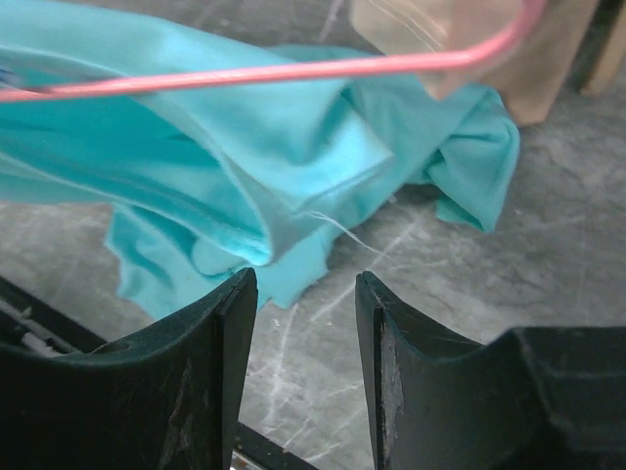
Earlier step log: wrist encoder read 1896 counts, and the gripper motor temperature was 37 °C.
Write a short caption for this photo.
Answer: Turquoise fabric and open gripper
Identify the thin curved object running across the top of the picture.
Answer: It is a pink bar that looks like part of a clothes hanger.
Please tell me the depth of the point near x=264, y=147 as seen from the camera.
Answer: About 6.0 in
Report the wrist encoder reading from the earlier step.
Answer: The wrist encoder read 1896 counts.
Pixel x=462, y=35 vs pixel x=500, y=161: is the first one nearer the camera? Reply YES or NO.
Answer: YES
How far is the point near x=264, y=147 located from pixel x=191, y=71?
Answer: About 1.5 in
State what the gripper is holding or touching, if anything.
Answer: The gripper's fingers are open and do not appear to be holding anything.
